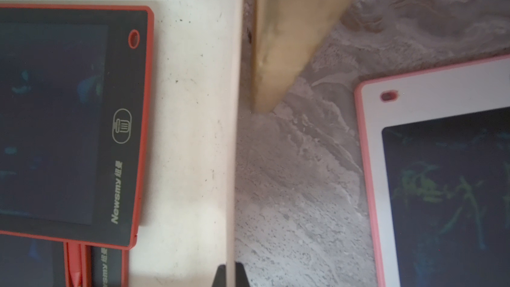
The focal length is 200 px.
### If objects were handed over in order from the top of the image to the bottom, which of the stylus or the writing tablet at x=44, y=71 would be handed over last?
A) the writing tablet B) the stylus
B

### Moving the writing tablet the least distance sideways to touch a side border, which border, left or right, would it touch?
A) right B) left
B

